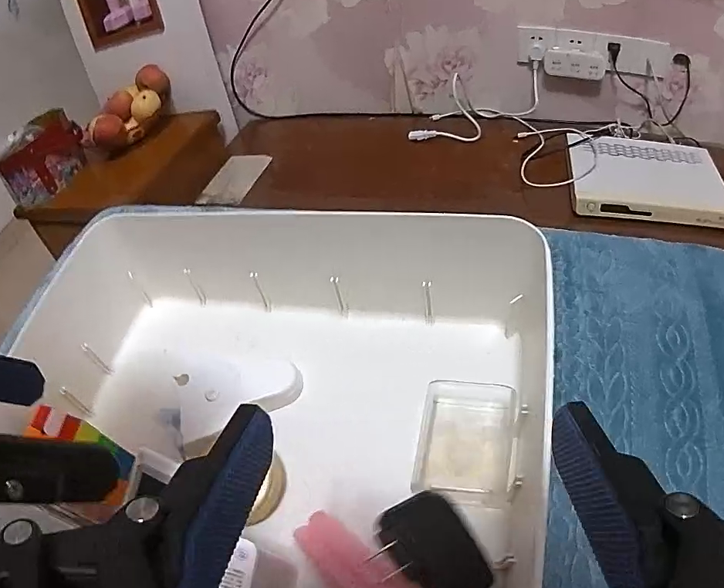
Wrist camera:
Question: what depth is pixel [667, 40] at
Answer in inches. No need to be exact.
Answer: 29 in

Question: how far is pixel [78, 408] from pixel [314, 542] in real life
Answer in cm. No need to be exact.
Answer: 20 cm

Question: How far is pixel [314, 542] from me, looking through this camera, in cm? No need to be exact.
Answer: 21 cm

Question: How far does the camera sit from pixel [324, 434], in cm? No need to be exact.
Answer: 27 cm

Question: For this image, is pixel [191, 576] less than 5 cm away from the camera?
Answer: nope

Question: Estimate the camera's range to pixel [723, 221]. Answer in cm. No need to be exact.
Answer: 66 cm

